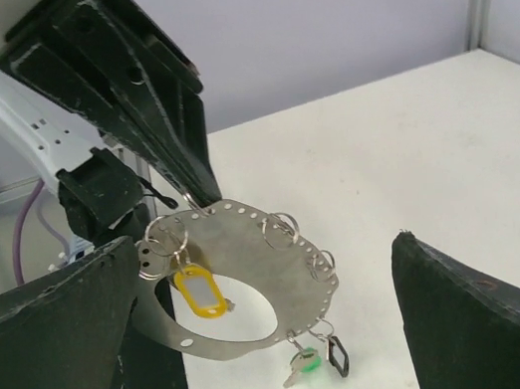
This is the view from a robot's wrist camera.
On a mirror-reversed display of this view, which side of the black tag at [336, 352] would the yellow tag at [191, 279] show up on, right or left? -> Right.
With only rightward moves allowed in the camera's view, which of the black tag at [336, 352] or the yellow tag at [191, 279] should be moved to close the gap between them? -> The yellow tag.
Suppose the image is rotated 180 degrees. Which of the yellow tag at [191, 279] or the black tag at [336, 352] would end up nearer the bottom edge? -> The yellow tag.
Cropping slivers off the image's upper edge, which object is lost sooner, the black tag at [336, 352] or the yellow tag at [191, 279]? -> The yellow tag.
